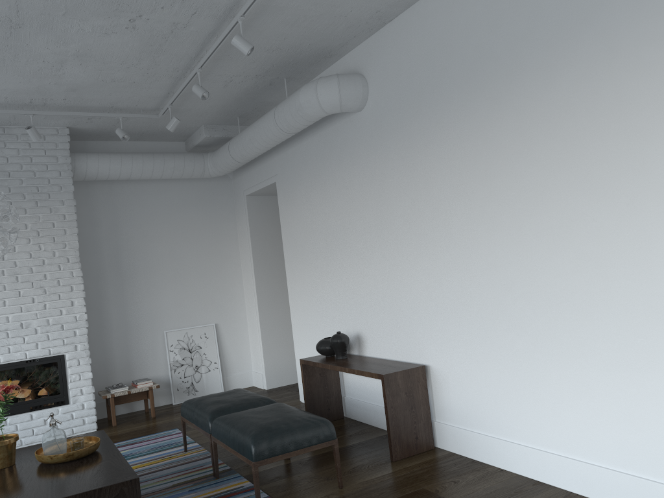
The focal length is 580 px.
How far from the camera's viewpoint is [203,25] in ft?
13.4

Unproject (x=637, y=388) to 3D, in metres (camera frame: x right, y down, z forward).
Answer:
(1.53, 0.70, 2.88)

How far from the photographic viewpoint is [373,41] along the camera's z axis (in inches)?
181

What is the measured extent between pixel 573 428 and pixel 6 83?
4.92m

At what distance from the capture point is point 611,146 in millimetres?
2888

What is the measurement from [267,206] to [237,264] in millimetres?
864

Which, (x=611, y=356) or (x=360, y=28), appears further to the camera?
(x=360, y=28)

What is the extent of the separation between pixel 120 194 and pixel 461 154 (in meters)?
4.57

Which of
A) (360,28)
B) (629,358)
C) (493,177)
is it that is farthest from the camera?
(360,28)

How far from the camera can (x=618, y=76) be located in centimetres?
283

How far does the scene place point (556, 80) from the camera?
10.3ft

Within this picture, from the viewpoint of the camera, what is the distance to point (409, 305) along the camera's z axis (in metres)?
4.46

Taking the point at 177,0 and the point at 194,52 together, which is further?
the point at 194,52

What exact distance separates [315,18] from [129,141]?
3.68 metres

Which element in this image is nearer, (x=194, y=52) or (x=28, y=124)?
(x=194, y=52)

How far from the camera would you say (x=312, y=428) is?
3.64m

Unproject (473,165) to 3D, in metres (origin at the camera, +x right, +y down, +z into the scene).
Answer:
(0.92, -0.55, 3.74)

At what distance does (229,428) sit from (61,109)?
362 cm

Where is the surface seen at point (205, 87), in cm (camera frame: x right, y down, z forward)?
(-118, -151, 537)

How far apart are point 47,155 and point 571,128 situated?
5.17 meters

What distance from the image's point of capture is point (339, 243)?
531 cm

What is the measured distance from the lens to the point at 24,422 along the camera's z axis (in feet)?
18.7

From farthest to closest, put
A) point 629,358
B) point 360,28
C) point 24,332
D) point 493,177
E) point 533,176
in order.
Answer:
1. point 24,332
2. point 360,28
3. point 493,177
4. point 533,176
5. point 629,358
